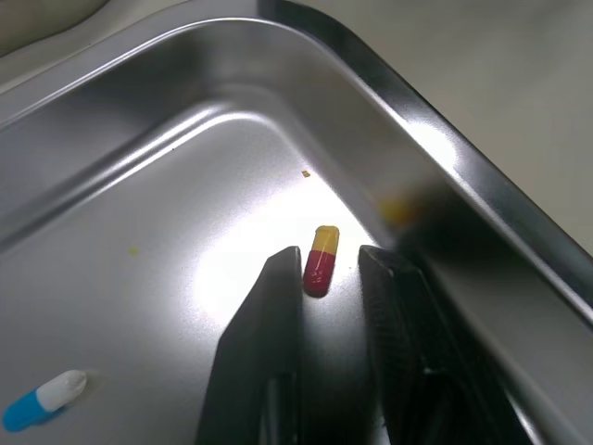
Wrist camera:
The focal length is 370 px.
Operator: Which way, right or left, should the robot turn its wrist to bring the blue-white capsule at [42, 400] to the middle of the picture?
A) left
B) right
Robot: A)
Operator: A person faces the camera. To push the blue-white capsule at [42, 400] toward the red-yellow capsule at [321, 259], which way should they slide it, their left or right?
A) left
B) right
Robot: A)
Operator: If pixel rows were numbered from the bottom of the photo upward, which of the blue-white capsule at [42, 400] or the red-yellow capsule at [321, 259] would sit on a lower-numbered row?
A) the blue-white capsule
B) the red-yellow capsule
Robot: A)
